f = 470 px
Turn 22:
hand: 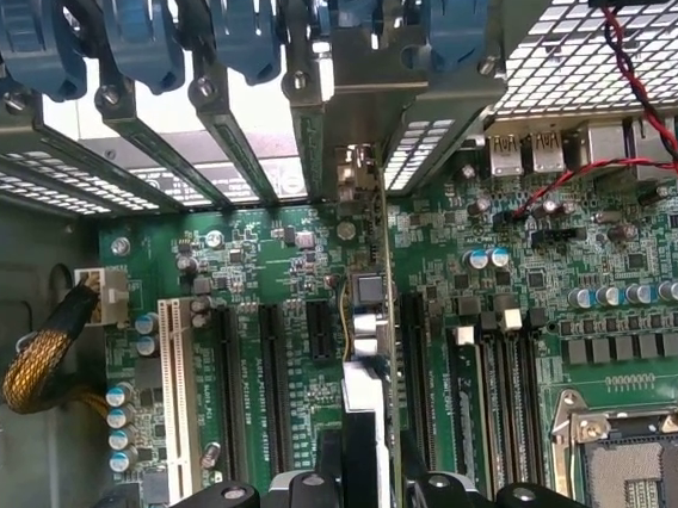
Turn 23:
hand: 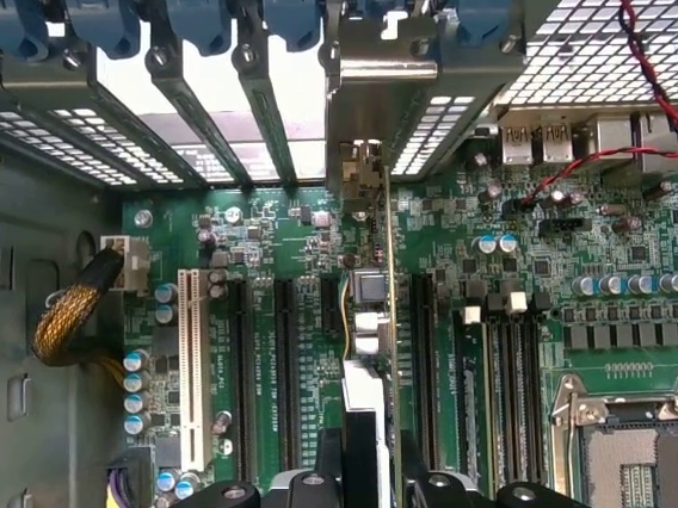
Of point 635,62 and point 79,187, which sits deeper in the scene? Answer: point 79,187
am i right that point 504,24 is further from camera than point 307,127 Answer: no
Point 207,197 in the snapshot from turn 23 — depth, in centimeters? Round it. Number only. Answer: 22
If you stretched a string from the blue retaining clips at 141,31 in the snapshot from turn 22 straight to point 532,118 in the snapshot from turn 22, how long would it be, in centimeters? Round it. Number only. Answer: 15
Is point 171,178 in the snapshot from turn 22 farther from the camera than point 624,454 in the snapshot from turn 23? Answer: no
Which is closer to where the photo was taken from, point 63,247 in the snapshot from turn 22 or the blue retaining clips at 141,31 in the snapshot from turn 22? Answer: blue retaining clips at 141,31 in the snapshot from turn 22
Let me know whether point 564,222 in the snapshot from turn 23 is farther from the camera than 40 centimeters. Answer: no
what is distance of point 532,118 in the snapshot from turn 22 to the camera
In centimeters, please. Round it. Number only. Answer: 18
